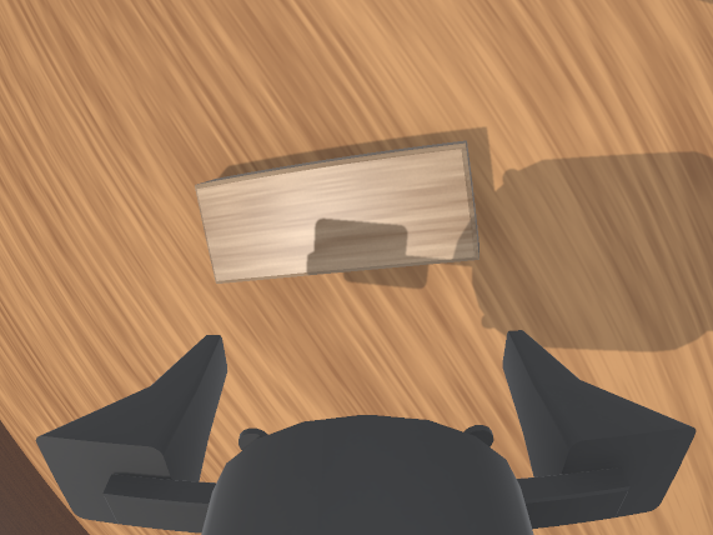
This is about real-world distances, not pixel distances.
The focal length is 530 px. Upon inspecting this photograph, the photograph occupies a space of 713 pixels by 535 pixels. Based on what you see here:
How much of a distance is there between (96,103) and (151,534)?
0.735ft

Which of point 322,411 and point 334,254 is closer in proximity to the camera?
point 334,254

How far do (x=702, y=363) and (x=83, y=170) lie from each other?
0.828 feet

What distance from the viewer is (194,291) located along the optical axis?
202 mm

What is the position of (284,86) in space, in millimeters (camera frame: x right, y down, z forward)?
(-24, -61, 171)

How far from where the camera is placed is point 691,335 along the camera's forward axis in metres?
0.162

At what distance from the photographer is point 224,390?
0.696 feet

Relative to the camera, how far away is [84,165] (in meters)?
0.198

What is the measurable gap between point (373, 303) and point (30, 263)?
0.164 m

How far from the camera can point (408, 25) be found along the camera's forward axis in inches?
6.15

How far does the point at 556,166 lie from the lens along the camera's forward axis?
159mm

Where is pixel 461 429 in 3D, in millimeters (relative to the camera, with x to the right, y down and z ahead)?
(40, 61, 192)

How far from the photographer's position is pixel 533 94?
0.154 metres

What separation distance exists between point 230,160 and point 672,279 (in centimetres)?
15.9

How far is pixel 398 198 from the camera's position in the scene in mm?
155

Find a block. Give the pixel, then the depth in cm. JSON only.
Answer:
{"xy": [342, 215], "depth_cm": 16.0}
